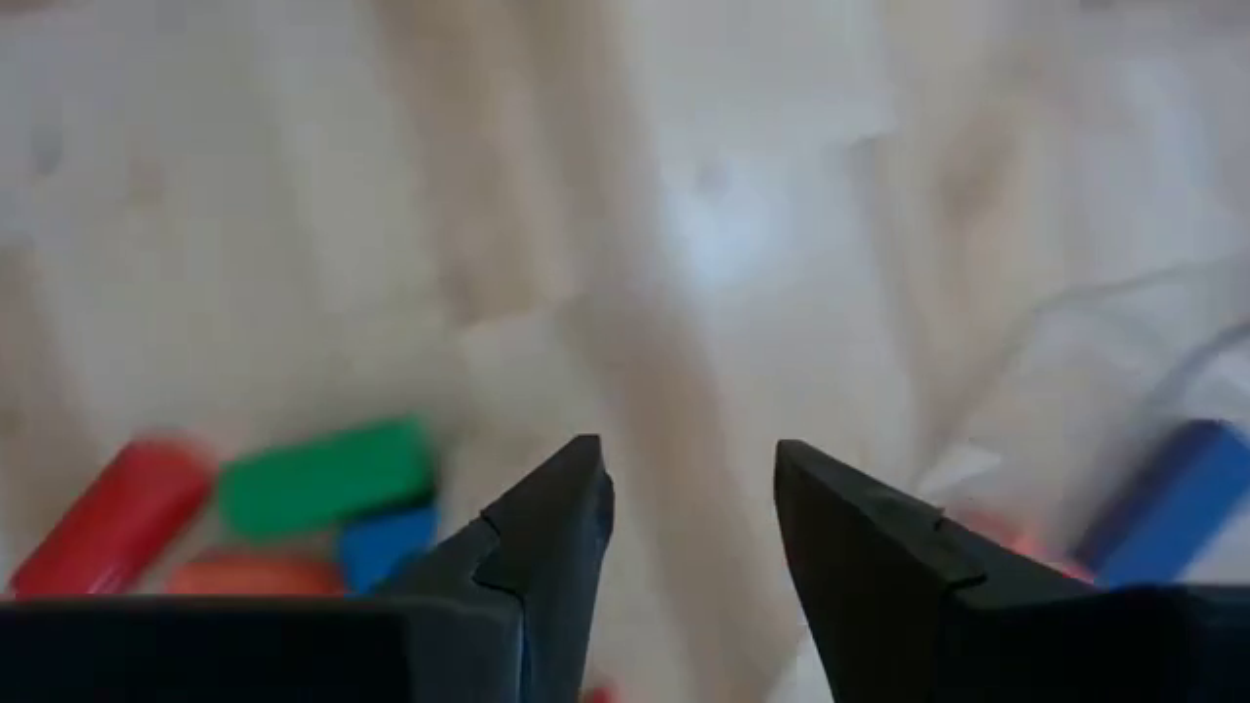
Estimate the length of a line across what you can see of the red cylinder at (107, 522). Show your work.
Actual size ~ 2.9 cm
Endpoints: (80, 499), (151, 561)
Size in pixels = sqrt((151 - 80)**2 + (561 - 499)**2) = 94 px
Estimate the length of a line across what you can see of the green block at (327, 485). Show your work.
Actual size ~ 2.7 cm
Endpoints: (316, 439), (336, 519)
Size in pixels = sqrt((336 - 316)**2 + (519 - 439)**2) = 82 px
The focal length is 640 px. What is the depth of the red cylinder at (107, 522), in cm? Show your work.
Distance = focal length * actual size / size in pixels = 640 * 2.9 / 94 = 19.7 cm
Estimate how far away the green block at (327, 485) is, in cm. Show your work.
Distance = focal length * actual size / size in pixels = 640 * 2.7 / 82 = 21.1 cm
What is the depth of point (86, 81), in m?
0.219
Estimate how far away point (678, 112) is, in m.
0.227
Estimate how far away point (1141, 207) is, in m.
0.233
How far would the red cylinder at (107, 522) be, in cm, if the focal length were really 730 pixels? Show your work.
Distance = focal length * actual size / size in pixels = 730 * 2.9 / 94 = 22.5 cm
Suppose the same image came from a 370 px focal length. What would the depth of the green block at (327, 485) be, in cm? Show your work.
Distance = focal length * actual size / size in pixels = 370 * 2.7 / 82 = 12.2 cm
